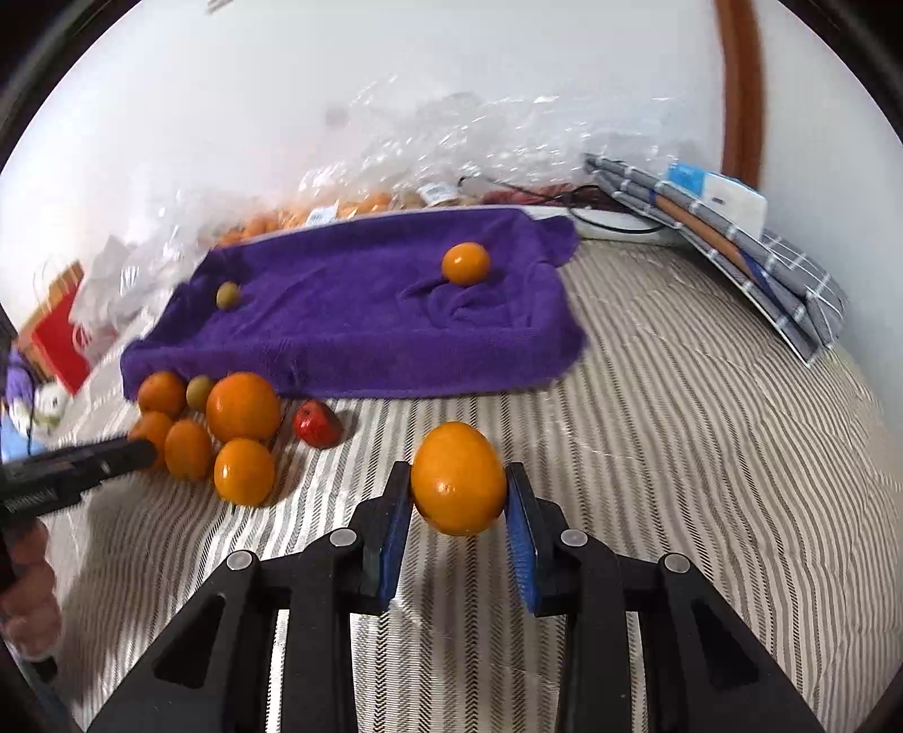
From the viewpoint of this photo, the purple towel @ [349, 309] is 25 cm away.
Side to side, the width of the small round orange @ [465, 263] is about 4 cm.
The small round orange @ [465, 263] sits 24 cm from the camera.
